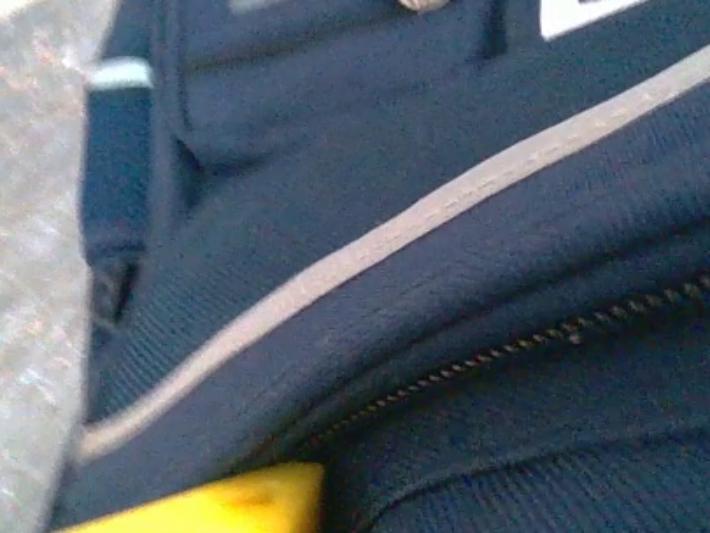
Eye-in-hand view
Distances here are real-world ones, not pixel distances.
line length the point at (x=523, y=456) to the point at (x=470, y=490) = 0.006 metres
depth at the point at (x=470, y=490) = 0.071 metres
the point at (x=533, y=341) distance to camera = 0.078 metres
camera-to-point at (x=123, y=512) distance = 0.081 metres
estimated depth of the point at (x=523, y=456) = 0.070 metres
